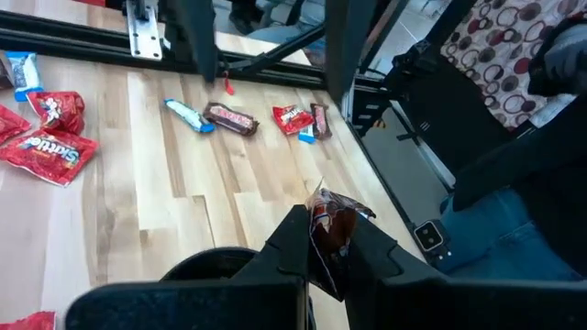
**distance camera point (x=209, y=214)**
41.4 cm

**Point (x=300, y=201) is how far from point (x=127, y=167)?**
26.3 cm

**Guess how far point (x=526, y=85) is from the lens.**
191.7 cm

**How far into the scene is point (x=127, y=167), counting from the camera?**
40.7 cm

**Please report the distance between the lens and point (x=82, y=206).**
35.2 cm

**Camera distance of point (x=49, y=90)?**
42.9 cm

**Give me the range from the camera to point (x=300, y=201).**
49.8 cm

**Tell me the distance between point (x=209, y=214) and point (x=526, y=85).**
229.0 cm

